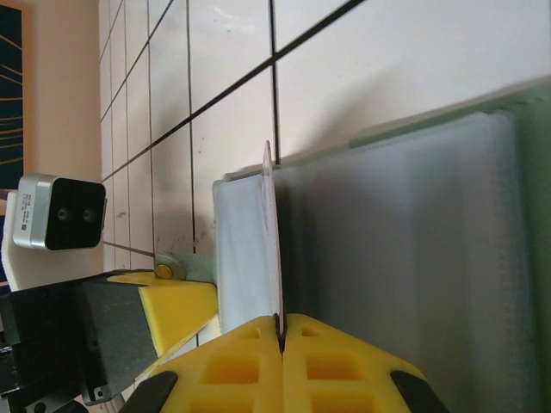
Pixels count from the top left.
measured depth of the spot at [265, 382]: 5.9 cm
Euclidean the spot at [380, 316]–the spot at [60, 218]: 18.0 cm
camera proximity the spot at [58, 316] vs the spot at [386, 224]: The spot at [386, 224]
